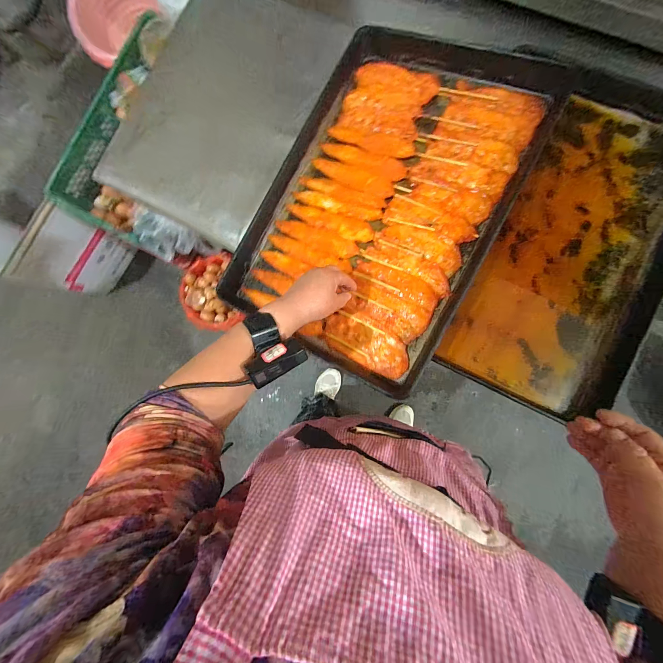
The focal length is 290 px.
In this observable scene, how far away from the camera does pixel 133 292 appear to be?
144.5 centimetres

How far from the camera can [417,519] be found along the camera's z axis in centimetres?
21.7

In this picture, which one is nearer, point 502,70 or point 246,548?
point 246,548

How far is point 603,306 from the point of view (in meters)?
0.520

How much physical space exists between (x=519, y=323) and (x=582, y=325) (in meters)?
0.102

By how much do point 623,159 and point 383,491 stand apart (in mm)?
744

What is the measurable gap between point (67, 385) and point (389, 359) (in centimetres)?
178.8

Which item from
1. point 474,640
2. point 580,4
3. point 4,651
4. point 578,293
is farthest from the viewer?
point 580,4

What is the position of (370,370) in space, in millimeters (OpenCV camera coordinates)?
(68, 67, 503)

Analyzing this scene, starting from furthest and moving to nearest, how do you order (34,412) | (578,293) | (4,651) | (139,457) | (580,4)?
1. (34,412)
2. (580,4)
3. (578,293)
4. (139,457)
5. (4,651)

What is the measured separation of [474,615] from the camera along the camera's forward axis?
0.578 ft

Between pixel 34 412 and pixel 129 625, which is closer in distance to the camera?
pixel 129 625

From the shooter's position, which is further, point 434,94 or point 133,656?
point 434,94

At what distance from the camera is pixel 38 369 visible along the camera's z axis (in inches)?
60.07

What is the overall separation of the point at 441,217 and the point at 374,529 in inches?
18.81

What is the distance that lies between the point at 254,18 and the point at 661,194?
2.996ft

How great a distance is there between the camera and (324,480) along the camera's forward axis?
239mm

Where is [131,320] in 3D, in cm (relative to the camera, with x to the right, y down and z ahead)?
(-102.5, -5.8, 149.4)

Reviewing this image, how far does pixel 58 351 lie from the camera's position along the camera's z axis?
1.513 m

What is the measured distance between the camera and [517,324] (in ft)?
1.781

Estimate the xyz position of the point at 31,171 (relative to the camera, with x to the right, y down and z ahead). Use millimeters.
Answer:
(-1771, -943, 1720)

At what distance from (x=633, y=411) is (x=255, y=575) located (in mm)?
1736

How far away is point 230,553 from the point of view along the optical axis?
0.172 meters
